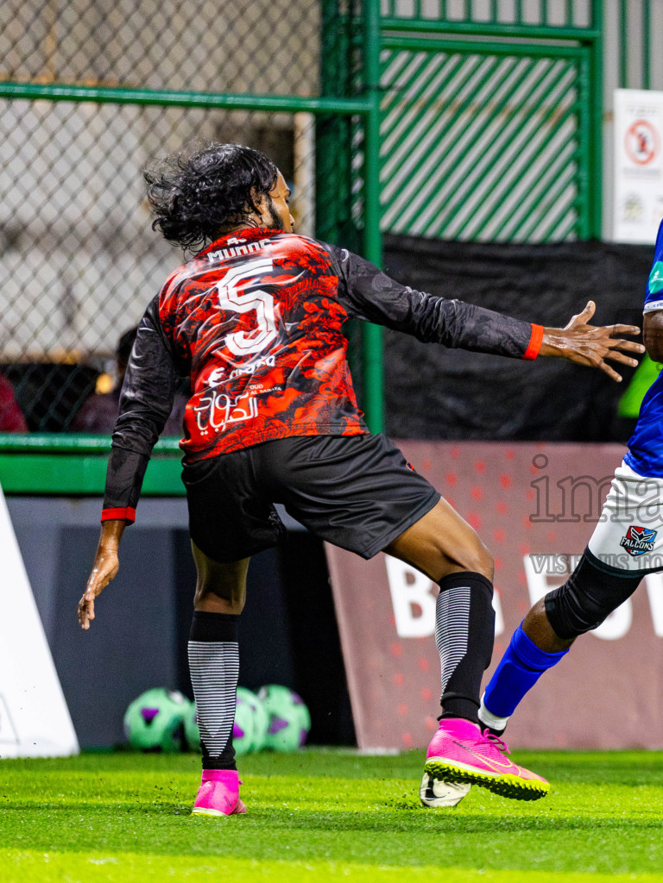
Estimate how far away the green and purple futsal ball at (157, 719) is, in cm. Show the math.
Edge pixels: (124, 715), (187, 715)
Physical size ≈ 27.9 cm
Apparent size = 187 - 124 = 63 px
Focal length ≈ 3280 px
Depth = focal length * physical size / apparent size = 3280 * 27.9 / 63 = 1452.6 cm
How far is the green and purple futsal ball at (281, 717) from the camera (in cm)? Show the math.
Edge pixels: (283, 686), (283, 751)
Physical size ≈ 29.2 cm
Apparent size = 751 - 686 = 65 px
Depth = focal length * physical size / apparent size = 3280 * 29.2 / 65 = 1473.5 cm
